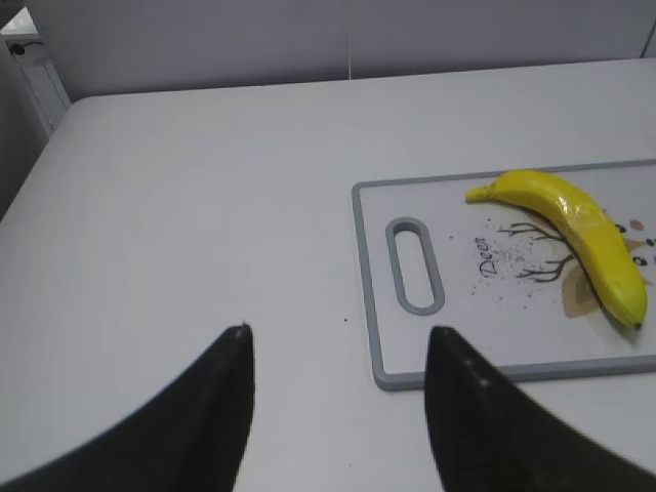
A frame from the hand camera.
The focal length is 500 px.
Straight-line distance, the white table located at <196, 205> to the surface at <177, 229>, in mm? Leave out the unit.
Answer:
36
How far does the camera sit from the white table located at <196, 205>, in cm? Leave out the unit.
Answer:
53
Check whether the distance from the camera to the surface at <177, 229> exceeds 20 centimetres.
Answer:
Yes
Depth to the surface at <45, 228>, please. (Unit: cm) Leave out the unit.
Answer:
52
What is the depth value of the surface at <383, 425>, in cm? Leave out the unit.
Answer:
36
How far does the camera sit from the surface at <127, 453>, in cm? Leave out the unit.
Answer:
7
